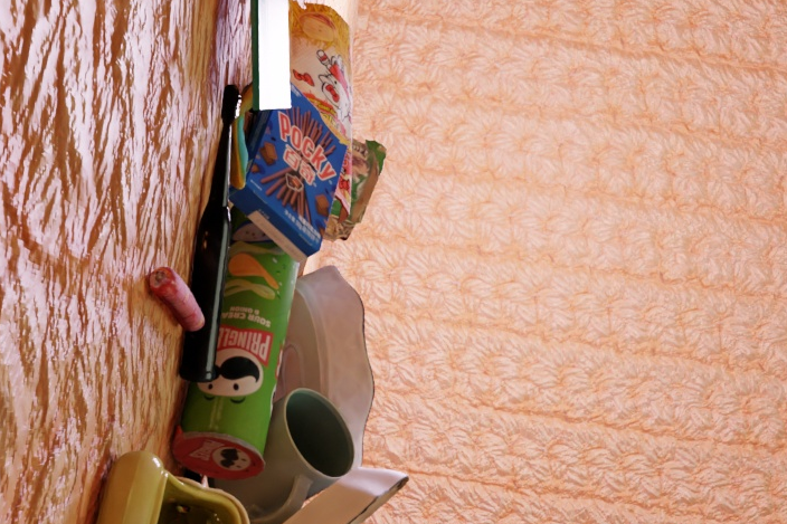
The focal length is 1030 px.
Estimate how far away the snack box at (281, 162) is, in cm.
85.7
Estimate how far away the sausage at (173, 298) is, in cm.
65.8
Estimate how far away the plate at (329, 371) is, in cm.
95.3
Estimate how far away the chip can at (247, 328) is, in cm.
83.0
